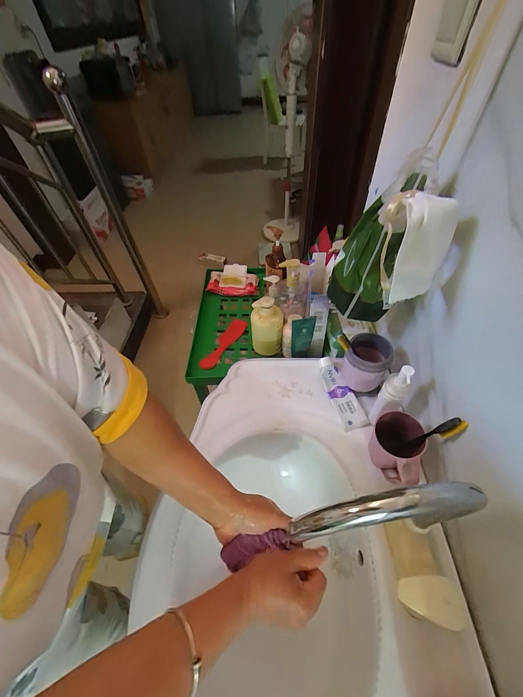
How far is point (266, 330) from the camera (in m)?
0.72
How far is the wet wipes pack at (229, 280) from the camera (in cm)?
102.2
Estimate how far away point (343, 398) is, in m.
0.59
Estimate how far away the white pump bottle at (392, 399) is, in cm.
49.0
